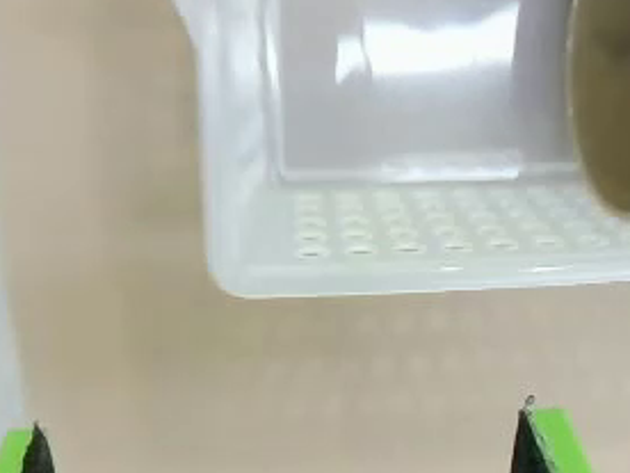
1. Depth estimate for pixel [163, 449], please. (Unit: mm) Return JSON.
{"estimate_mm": 289}
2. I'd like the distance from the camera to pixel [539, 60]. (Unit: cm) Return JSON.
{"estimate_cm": 25.7}
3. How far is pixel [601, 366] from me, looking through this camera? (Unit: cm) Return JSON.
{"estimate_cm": 28.5}
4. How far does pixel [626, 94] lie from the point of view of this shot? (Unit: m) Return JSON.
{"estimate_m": 0.252}
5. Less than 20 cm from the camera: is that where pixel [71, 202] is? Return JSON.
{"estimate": false}
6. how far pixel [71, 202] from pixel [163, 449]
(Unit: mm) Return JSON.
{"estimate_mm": 95}
